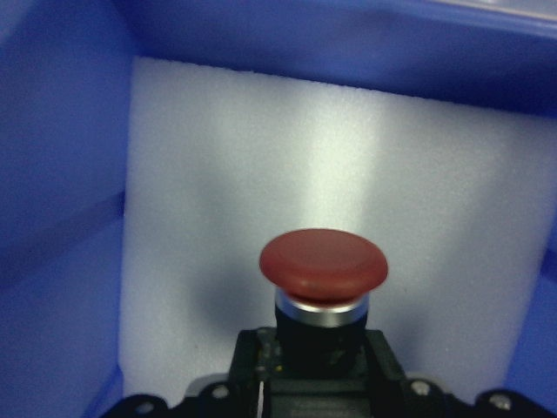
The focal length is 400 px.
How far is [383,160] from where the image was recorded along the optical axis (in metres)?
0.162

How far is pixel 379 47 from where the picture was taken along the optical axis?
0.132 meters

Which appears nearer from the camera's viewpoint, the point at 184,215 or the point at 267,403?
the point at 267,403

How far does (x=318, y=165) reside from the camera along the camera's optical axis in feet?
0.535

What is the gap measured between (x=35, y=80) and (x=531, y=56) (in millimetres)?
142

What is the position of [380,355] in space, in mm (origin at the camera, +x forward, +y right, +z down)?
(134, 33, 49)

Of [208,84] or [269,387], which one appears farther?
[208,84]

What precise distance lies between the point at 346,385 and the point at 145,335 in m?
0.096

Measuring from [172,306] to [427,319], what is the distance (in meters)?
0.112

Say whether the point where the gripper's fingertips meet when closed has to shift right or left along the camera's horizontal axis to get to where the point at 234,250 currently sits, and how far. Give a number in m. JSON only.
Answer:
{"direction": "left", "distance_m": 0.031}

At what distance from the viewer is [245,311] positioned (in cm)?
17.8

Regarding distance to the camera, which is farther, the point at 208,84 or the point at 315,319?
the point at 208,84

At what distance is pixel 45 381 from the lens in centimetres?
12.6

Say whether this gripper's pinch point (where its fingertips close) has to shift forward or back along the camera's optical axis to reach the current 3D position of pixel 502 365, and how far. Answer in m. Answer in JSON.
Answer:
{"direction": "forward", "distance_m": 0.021}

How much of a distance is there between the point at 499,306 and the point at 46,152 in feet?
0.592

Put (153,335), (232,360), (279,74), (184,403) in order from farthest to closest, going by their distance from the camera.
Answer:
1. (153,335)
2. (279,74)
3. (232,360)
4. (184,403)

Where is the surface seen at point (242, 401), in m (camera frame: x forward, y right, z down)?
(0.109, -0.010, 0.052)

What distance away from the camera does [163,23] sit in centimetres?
13.4

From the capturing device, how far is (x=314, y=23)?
0.124m

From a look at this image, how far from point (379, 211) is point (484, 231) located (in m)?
0.045

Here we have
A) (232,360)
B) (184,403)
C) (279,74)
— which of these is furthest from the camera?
(279,74)

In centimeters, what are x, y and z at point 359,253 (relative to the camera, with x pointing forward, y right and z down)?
(13.5, 2.6, 1.5)

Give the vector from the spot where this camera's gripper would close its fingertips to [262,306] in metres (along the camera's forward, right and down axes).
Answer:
(0.017, -0.020, -0.015)

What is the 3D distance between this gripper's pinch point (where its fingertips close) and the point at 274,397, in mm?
38

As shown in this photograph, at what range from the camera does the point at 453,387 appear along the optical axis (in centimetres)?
18.5

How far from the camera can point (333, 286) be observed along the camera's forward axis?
124 mm

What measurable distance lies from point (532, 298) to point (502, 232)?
0.032m
